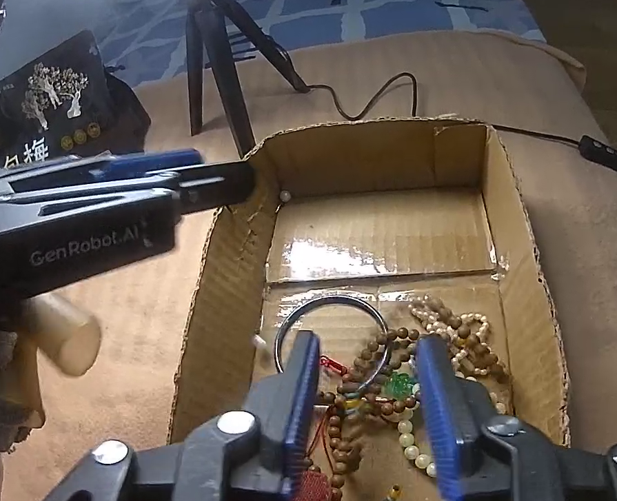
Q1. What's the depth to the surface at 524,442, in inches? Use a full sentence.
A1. From the viewpoint of this photo, the surface at 524,442 is 2.7in away.

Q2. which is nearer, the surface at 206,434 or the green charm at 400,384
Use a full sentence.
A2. Between the surface at 206,434 and the green charm at 400,384, the one that comes first in depth is the surface at 206,434.

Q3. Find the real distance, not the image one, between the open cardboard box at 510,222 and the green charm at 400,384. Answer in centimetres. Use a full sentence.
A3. The straight-line distance between the open cardboard box at 510,222 and the green charm at 400,384 is 11.5cm.

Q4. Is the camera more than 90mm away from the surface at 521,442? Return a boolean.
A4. false

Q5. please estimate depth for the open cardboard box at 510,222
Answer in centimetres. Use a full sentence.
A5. The open cardboard box at 510,222 appears at a camera distance of 23.0cm.

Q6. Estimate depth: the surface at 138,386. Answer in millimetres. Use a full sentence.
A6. The distance from the camera to the surface at 138,386 is 277mm.

